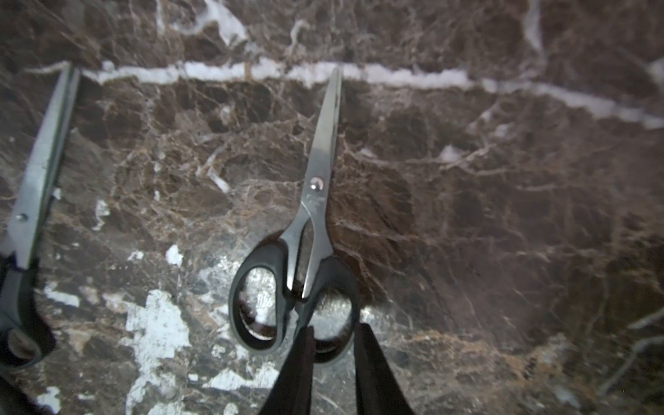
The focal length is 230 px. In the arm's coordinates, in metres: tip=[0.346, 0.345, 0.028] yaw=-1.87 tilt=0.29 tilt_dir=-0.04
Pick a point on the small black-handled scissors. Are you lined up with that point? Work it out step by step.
Small black-handled scissors: pixel (318, 186)
Spot straight below the gripper: (332, 317)
Error right in the picture ≈ -0.007 m
Error up in the picture ≈ 0.057 m
Picture right, in the arm's axes = (cos(yaw), sin(yaw)) = (cos(-1.87), sin(-1.87)) = (-0.295, -0.956)
Picture up, in the arm's axes = (-sin(yaw), cos(yaw)) = (0.956, -0.295)
Move = error right × picture right + error up × picture up = -0.007 × (-0.295, -0.956) + 0.057 × (0.956, -0.295) = (0.057, -0.010) m
New position = tip + move = (0.346, 0.345) + (0.057, -0.010) = (0.403, 0.335) m
Distance to move = √(0.057² + (-0.010)²) = 0.058 m
Lined up (within 0.02 m)? 0.058 ≥ 0.02, so no
